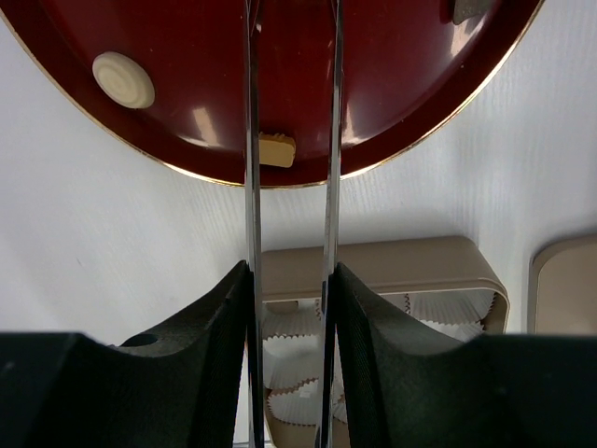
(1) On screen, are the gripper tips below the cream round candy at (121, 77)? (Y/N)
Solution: Y
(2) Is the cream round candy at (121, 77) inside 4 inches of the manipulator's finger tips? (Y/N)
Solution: N
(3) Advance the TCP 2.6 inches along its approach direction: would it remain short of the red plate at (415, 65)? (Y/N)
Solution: Y
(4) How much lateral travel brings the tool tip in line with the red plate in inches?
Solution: right by 2.9 inches
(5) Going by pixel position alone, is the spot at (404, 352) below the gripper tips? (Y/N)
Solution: Y
